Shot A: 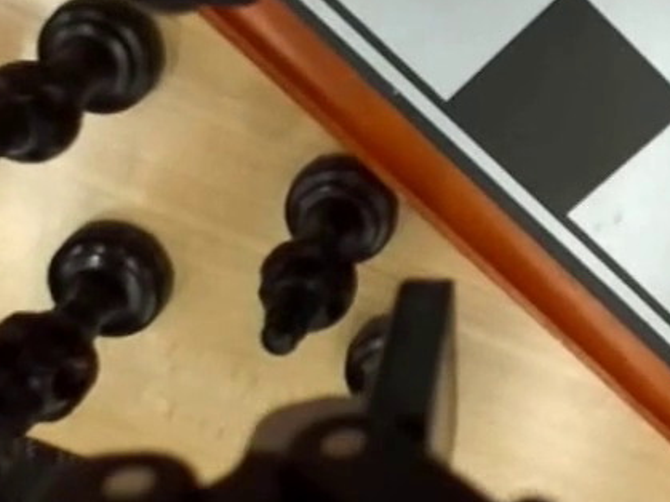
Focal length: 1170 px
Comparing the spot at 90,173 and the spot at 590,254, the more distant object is the spot at 90,173.
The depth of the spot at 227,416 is 34.0 cm.
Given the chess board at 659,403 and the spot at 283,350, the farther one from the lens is the chess board at 659,403.
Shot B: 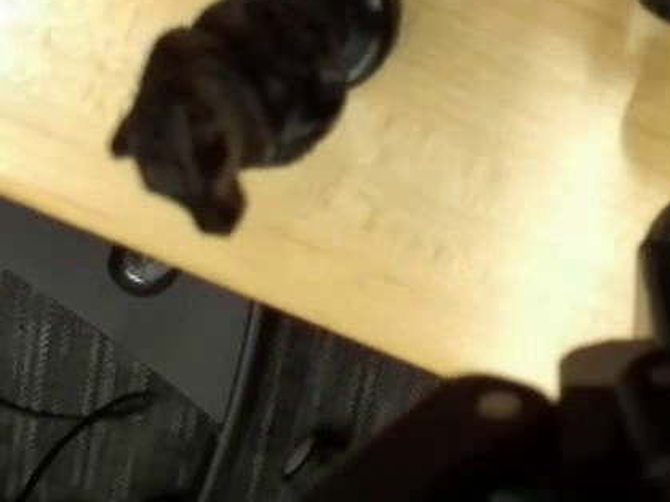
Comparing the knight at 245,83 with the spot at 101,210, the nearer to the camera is the knight at 245,83.
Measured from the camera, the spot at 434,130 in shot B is 22.6 cm away.
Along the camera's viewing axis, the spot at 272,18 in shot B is 17.0 cm out.
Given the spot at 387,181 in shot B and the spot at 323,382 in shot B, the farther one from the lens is the spot at 323,382 in shot B.
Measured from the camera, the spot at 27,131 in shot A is 25.1 cm away.
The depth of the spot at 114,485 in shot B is 154.2 cm.
